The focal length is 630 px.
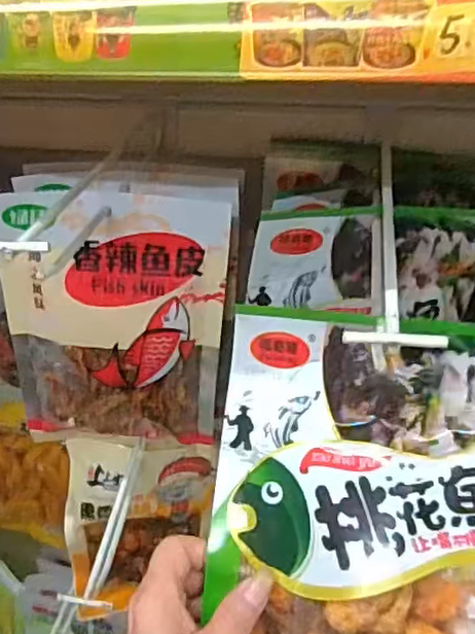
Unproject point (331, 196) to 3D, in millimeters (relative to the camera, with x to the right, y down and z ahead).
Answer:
(66, -89, 487)

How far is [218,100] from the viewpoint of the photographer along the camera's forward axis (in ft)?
1.820

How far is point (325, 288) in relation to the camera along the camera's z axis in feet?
1.555

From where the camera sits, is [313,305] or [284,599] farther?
[313,305]

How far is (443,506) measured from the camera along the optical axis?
13.16 inches

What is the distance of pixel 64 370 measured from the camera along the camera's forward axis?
1.703 feet

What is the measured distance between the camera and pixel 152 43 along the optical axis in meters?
0.248

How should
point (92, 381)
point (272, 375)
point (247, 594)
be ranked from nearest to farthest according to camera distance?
point (247, 594) → point (272, 375) → point (92, 381)

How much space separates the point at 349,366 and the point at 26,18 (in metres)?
0.237

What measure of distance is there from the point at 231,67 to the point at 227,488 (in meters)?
0.242

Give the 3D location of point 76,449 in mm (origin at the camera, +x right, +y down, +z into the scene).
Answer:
(-171, 140, 646)

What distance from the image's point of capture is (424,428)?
35.1cm

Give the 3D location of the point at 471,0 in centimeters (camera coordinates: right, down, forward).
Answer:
(7.6, -10.6, 23.1)

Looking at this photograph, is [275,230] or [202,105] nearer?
[275,230]

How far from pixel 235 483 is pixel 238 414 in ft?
0.135

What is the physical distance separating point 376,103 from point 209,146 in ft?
0.465

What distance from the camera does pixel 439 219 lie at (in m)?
0.465

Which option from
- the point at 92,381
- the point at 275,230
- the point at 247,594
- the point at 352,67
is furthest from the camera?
the point at 92,381

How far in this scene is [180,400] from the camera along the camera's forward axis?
1.737 feet

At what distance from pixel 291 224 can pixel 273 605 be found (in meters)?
0.240

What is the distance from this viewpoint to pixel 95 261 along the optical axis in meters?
0.457

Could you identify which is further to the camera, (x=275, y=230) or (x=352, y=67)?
(x=275, y=230)

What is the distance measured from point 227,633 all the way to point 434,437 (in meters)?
0.150
